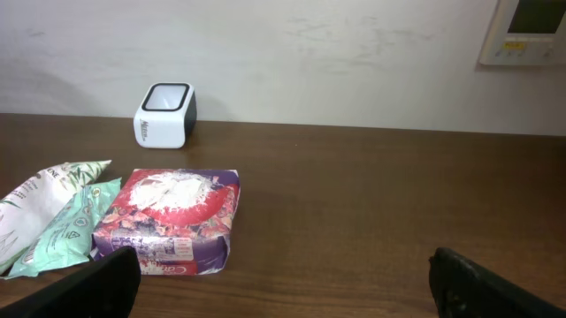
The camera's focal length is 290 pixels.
What's the 3D distance the point at (x=220, y=40) to the point at (x=259, y=65)? Answer: Just about 88 millimetres.
Let me know the depth of the point at (x=517, y=227). Answer: The camera is 358 millimetres from the point at (x=517, y=227).
Based on this photo, what's the distance between the point at (x=42, y=211) and the point at (x=329, y=304)? Answer: My estimate is 336 millimetres.
Find the depth of the point at (x=353, y=241). Answer: 333 millimetres or so.
Range to the point at (x=259, y=65)? Answer: Somewhere near 572 millimetres.
